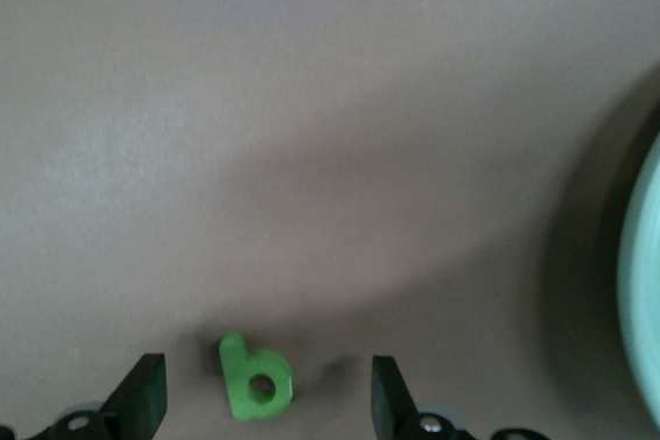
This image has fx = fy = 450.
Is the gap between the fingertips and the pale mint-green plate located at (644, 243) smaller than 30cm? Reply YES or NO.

YES

